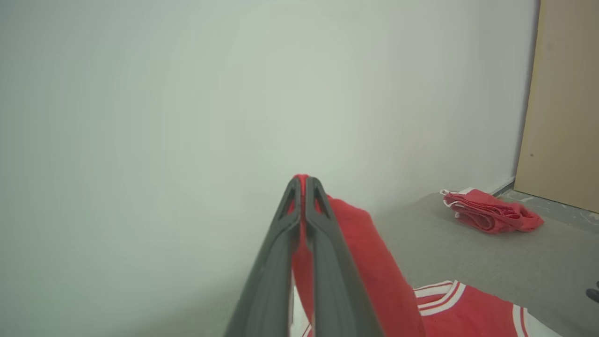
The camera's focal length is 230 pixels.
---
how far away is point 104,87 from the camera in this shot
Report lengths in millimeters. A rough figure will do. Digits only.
390
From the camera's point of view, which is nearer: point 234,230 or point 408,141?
point 234,230
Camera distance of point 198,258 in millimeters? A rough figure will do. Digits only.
526
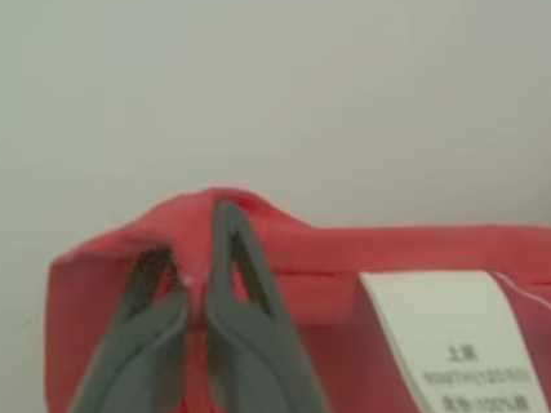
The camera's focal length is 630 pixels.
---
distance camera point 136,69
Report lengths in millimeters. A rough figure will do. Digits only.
239
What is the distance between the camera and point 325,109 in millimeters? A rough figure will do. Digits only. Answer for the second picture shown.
344
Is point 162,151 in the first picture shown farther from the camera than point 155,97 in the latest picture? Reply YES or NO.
YES
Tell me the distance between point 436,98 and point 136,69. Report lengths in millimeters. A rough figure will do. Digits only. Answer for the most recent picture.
224
